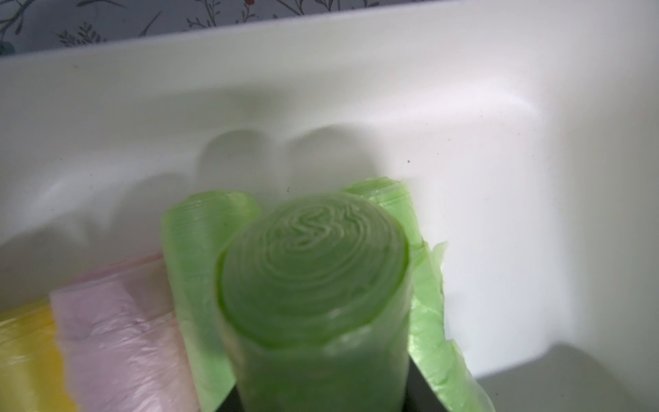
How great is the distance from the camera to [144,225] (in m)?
0.133

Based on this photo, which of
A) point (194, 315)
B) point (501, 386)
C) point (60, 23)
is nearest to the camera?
point (194, 315)

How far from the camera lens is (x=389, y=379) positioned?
0.227 ft

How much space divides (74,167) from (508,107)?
0.256 m

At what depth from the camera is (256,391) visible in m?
0.063

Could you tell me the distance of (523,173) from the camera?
15.4cm

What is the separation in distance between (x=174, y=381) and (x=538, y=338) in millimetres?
224

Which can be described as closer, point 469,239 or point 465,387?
point 465,387

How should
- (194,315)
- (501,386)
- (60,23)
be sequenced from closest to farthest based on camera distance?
(194,315) < (60,23) < (501,386)

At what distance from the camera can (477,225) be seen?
153mm

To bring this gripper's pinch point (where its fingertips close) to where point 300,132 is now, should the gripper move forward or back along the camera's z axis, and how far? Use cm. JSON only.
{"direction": "forward", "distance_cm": 4.5}

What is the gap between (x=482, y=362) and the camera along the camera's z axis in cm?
15.8

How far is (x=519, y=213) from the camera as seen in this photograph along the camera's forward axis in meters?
0.156

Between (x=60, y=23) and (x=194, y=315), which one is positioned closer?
(x=194, y=315)

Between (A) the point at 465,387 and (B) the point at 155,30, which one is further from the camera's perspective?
(B) the point at 155,30

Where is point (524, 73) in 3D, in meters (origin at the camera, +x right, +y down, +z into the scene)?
(0.110, -0.070, 0.129)

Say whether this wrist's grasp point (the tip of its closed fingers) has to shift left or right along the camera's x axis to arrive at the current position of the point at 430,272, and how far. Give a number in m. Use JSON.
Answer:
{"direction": "right", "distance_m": 0.048}

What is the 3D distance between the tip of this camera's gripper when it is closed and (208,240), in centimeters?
6.3

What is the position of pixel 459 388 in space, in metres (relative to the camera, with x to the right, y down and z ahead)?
(0.062, 0.081, 0.109)

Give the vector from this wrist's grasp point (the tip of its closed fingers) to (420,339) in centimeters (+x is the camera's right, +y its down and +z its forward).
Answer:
(4.2, 0.6, 1.0)

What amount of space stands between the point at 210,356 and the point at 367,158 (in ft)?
0.408

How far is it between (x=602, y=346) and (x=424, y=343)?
0.174 metres

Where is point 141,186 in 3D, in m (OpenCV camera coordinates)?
(-0.107, -0.011, 0.132)

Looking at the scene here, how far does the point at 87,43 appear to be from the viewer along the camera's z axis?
0.137m

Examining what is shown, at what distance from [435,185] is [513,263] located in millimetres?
76

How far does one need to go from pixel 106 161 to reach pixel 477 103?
0.721 feet

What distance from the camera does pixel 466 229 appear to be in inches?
6.01
